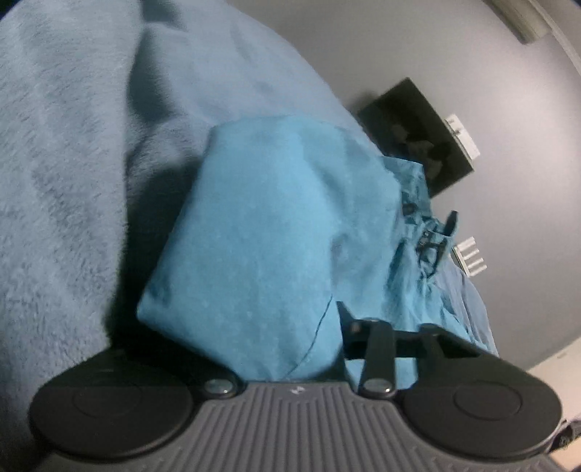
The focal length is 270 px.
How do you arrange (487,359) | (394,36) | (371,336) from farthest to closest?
(394,36) > (371,336) > (487,359)

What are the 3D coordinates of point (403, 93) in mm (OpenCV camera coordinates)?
(763, -1062, 1571)

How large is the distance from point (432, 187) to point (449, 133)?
1.380 feet

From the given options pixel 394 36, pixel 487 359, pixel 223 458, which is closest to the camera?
pixel 223 458

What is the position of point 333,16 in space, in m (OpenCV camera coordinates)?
(0.333, -1.883, 1.634)

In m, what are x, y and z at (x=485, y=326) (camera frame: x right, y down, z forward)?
(0.645, 0.272, 0.719)

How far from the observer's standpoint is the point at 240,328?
7.5 centimetres

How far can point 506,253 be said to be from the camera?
1.715 meters

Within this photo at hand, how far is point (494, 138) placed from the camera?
152.5 cm

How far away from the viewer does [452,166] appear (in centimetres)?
162.7

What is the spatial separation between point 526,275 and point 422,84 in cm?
177.9

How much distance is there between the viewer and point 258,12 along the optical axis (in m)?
1.544

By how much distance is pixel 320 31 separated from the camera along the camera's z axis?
1.720 metres

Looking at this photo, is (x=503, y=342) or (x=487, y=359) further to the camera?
(x=503, y=342)

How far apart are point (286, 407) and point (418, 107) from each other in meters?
2.011

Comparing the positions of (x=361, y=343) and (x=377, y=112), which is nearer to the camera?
(x=361, y=343)

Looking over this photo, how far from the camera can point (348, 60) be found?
5.696 feet

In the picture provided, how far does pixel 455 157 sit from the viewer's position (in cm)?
159.7

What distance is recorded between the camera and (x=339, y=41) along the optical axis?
170.1 centimetres

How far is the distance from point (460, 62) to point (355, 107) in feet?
3.194

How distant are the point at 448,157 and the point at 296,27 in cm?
163.4

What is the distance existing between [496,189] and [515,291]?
90.1 centimetres

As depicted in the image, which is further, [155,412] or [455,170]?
[455,170]
